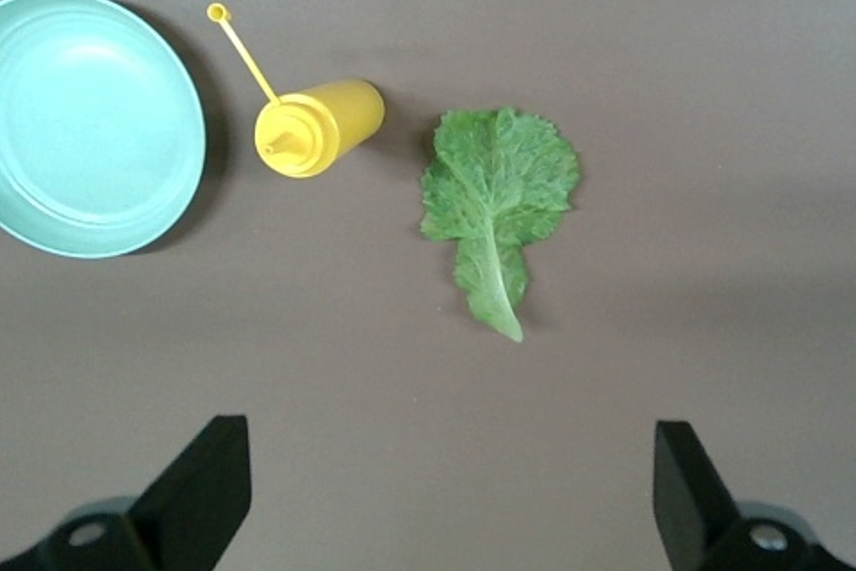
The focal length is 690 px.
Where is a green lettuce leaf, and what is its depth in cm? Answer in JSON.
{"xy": [496, 186], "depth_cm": 50.7}
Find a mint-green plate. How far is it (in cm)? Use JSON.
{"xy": [68, 109], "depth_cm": 52.0}
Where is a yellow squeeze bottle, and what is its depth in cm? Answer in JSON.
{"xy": [307, 127], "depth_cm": 37.1}
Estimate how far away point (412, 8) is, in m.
0.503
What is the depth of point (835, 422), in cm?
55.8
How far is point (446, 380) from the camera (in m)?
0.562
